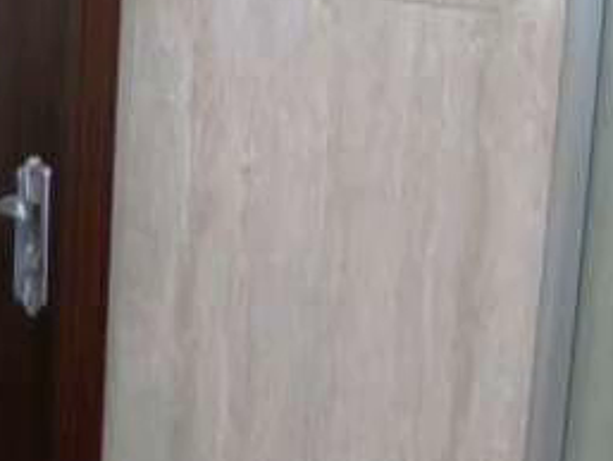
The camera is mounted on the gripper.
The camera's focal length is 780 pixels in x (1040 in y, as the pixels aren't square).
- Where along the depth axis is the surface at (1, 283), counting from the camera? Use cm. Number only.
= 98.1
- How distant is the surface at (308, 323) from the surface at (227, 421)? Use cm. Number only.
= 13.2
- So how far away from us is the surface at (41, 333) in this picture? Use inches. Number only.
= 38.8
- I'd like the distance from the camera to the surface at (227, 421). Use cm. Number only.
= 91.7
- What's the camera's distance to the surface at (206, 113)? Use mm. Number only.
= 905
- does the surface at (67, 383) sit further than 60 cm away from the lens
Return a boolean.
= true
